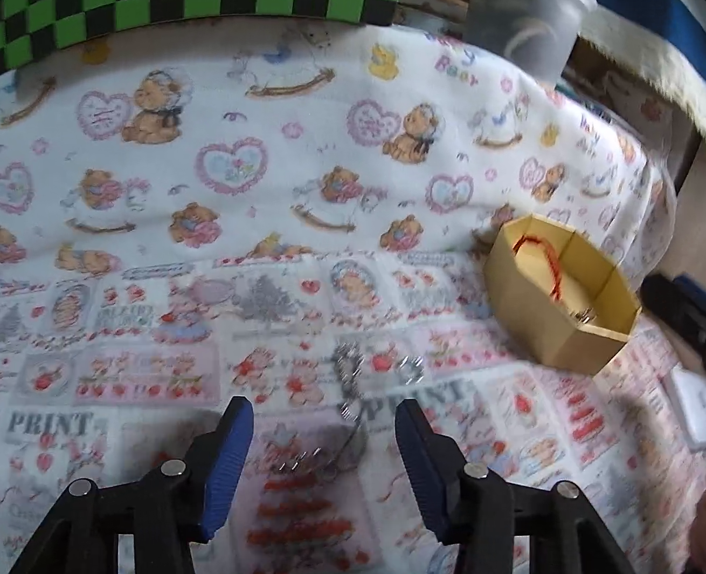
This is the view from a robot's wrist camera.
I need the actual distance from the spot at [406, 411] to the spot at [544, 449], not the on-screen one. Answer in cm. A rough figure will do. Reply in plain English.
Straight-line distance, the spot at [406, 411] to the spot at [544, 449]: 10 cm.
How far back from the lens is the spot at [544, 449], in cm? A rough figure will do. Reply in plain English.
The camera sees the spot at [544, 449] at a depth of 14 cm.
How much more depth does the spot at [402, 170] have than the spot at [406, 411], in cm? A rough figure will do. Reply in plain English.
The difference in camera distance, the spot at [402, 170] minus the spot at [406, 411], is 8 cm.
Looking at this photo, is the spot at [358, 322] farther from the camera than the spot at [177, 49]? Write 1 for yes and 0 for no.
1
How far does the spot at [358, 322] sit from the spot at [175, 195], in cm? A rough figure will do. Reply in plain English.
The spot at [358, 322] lies at a distance from the spot at [175, 195] of about 12 cm.
